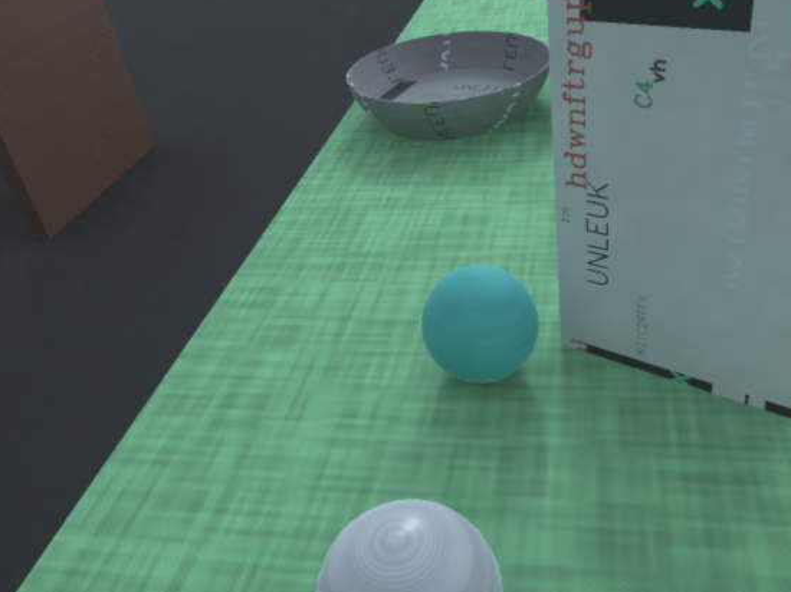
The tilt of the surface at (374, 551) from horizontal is 11 deg.
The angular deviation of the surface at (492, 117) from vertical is 32 deg.
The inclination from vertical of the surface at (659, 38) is 0 deg.
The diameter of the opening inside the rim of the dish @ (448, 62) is 12cm.
